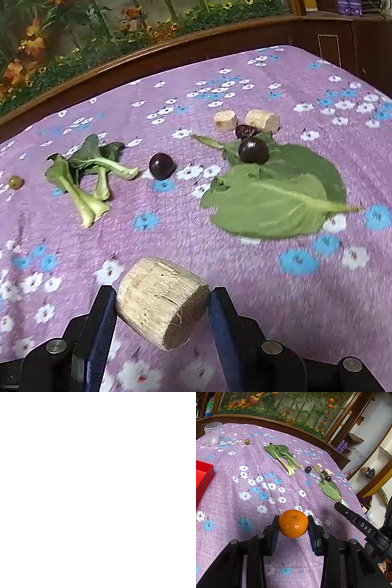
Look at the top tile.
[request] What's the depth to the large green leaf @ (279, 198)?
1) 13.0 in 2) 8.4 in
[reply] 2)
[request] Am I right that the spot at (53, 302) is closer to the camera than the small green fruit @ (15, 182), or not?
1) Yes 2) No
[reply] 1)
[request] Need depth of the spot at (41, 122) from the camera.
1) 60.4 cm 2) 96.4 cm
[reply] 1)
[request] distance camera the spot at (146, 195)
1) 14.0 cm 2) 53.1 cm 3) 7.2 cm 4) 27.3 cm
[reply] 4)
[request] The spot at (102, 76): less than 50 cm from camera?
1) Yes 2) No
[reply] 2)
